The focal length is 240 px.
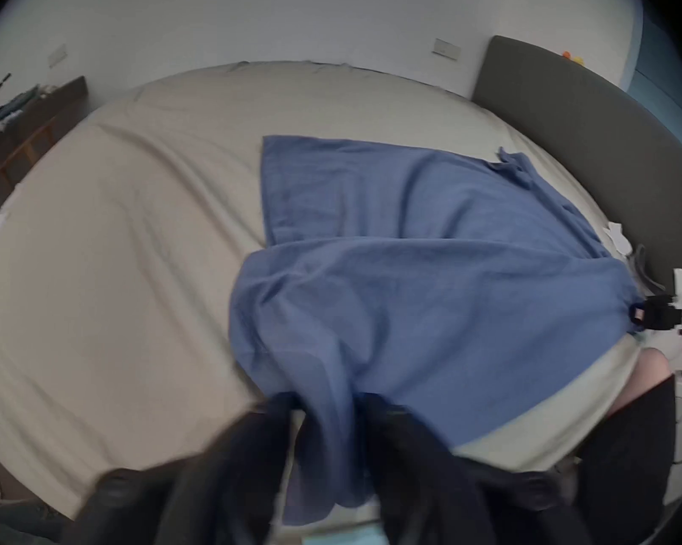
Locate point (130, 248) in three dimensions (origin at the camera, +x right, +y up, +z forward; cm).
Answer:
(-19.0, 2.6, 16.4)

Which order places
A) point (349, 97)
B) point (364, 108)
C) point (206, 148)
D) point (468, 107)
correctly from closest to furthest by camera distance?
1. point (206, 148)
2. point (364, 108)
3. point (349, 97)
4. point (468, 107)

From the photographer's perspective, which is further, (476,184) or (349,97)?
(349,97)

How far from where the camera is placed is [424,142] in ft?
1.229

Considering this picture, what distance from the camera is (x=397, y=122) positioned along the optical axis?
0.418m

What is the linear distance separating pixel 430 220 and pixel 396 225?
42 mm

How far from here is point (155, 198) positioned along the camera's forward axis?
20.3 centimetres

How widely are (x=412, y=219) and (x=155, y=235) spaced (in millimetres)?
247

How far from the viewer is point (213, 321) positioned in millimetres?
152

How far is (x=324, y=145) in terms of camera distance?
0.300 meters

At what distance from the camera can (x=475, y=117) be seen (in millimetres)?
687

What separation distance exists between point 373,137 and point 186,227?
0.994ft

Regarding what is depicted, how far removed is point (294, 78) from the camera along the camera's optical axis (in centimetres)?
59.6

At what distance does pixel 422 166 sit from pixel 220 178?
255mm

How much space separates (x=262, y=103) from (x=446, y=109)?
58.4cm

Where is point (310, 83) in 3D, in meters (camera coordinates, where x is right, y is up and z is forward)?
(-0.077, 0.552, 0.562)

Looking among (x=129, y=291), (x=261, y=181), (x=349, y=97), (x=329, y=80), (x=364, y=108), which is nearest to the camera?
(x=129, y=291)

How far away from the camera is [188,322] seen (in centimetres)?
14.8

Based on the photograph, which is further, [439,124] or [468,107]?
[468,107]

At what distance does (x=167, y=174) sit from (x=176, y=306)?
0.614 ft

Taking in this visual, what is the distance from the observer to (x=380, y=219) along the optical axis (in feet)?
0.747

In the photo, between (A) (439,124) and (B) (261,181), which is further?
(A) (439,124)

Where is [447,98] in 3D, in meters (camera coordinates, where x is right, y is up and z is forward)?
(0.483, 0.781, 0.835)
